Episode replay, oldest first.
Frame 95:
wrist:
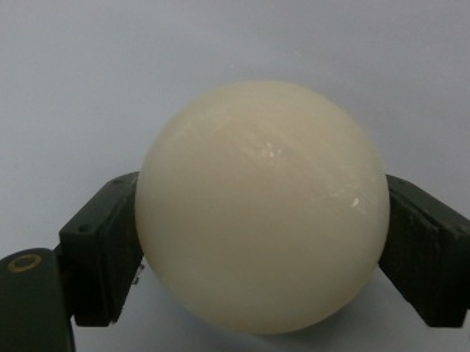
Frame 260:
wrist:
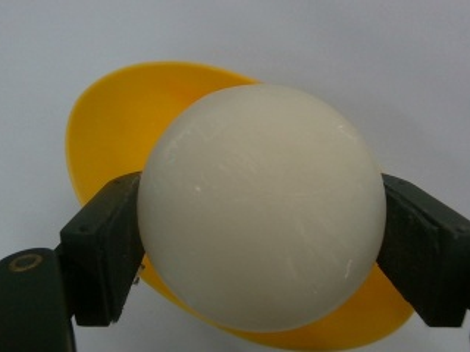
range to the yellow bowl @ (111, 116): 121 millimetres.
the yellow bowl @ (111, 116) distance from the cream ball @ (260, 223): 78 millimetres.
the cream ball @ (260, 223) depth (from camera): 74 millimetres.
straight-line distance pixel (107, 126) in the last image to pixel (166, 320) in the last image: 96 millimetres.
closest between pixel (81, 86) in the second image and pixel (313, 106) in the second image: Pixel (313, 106) in the second image.
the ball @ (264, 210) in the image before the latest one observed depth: 73 millimetres.
